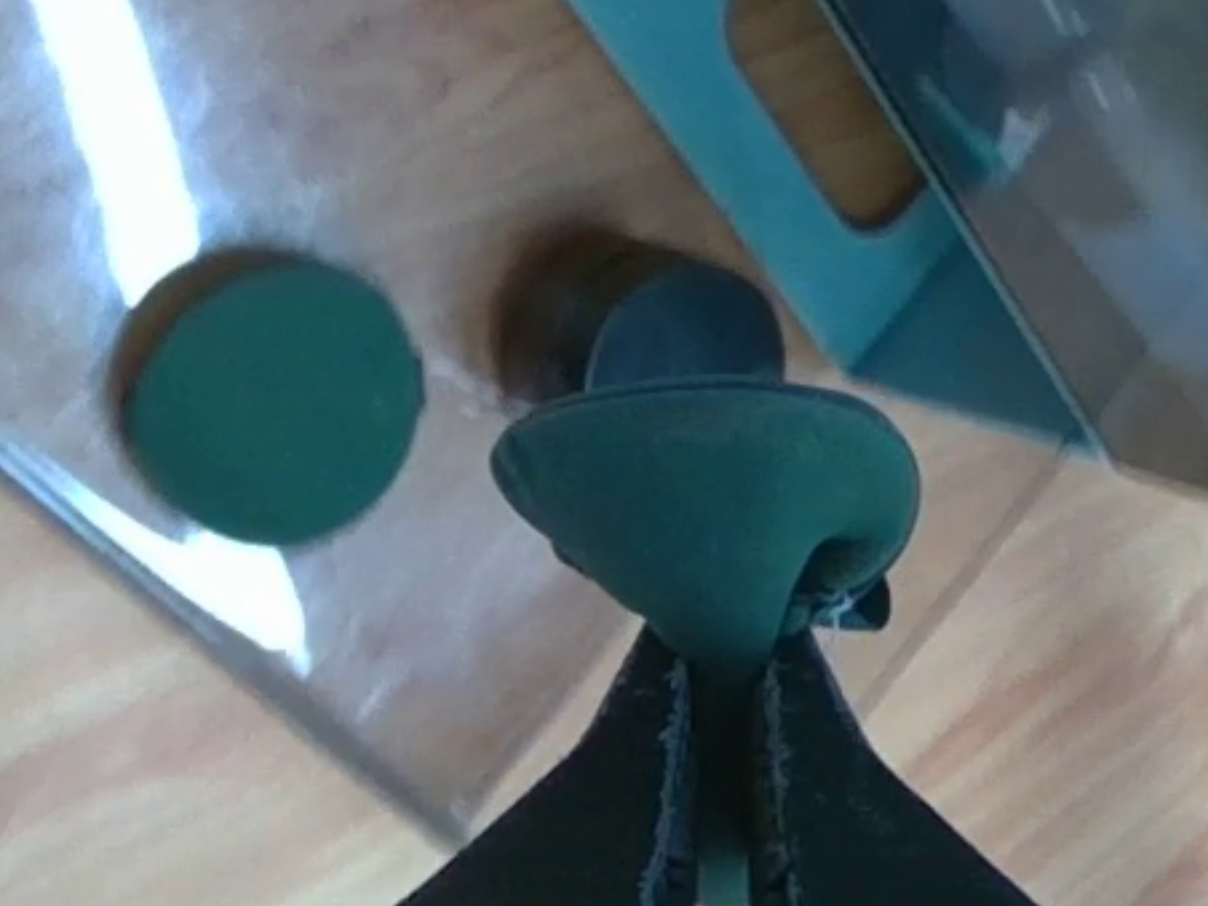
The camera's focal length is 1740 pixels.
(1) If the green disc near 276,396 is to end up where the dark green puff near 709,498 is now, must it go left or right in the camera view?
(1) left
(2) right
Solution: 2
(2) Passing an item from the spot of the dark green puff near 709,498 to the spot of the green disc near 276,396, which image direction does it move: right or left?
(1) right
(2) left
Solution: 2
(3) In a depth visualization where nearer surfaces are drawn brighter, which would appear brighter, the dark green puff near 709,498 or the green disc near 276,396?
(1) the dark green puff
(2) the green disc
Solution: 1
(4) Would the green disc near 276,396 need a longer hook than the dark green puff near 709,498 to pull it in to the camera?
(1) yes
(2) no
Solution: 1
